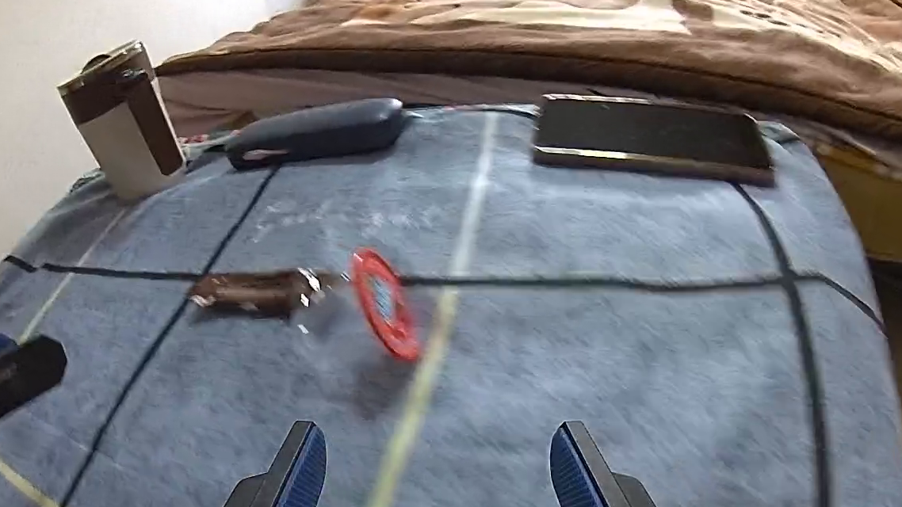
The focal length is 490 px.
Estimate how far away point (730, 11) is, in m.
0.683
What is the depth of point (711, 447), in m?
0.143
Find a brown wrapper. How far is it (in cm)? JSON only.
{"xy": [255, 291], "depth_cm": 23.4}
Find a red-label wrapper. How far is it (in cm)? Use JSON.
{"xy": [384, 315], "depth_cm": 18.6}
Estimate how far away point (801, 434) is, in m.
0.133
